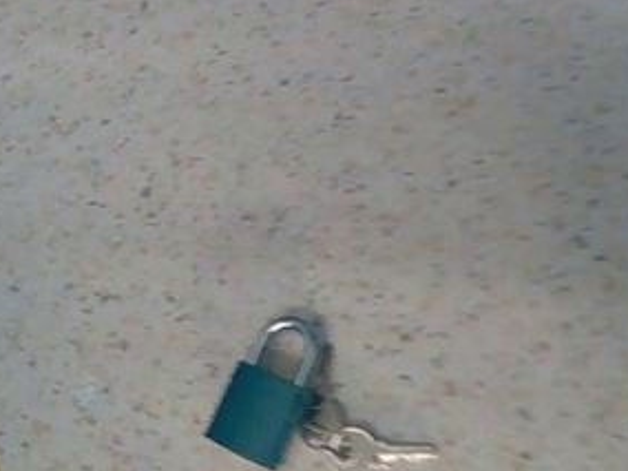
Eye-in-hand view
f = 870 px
1. Compute the depth difference, pixel (107, 47) minus pixel (425, 335). (Unit: cm) Round it. Use a full sentence.
The camera's distance to pixel (107, 47) is greater than its distance to pixel (425, 335) by 9 cm.
2. Depth estimate for the key at (363, 452), please. (Unit: cm) Round it. Use a full sentence.
Looking through the camera, the key at (363, 452) is about 26 cm away.
3. What depth would a depth sensor at the camera report for pixel (500, 279) (cm)? Round it. Use a full sentence.
The depth of pixel (500, 279) is 26 cm.
4. Please tell me the depth of pixel (102, 339) as seen from the camera. (Unit: cm) Round it. Use a full sentence.
In camera coordinates, pixel (102, 339) has a depth of 30 cm.
5. how about pixel (197, 379), is it farther than 10 cm from the camera
Yes or no?
yes
6. depth from camera for pixel (290, 124)
(Unit: cm) Round it. Use a full sentence.
Pixel (290, 124) lies at roughly 30 cm from the camera.
7. how far between pixel (273, 275) and the key at (363, 452)
(Unit: cm) Round it. Use a full sentence.
As the crow flies, pixel (273, 275) to the key at (363, 452) is 6 cm.
8. What's the spatial distance between pixel (102, 339) and pixel (290, 124) (cm)? Round it. Tell me briefly.
Straight-line distance, pixel (102, 339) to pixel (290, 124): 10 cm.
